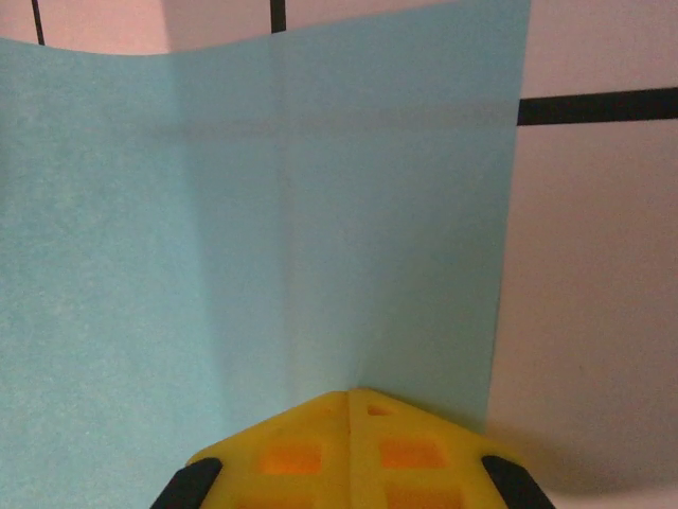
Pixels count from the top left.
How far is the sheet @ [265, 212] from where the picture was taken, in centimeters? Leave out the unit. 10
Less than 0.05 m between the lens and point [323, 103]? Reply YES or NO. NO
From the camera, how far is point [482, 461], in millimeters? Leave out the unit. 62
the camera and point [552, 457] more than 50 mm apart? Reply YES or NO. YES
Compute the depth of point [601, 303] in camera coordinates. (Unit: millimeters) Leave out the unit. 63
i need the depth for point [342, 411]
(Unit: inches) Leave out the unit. 3
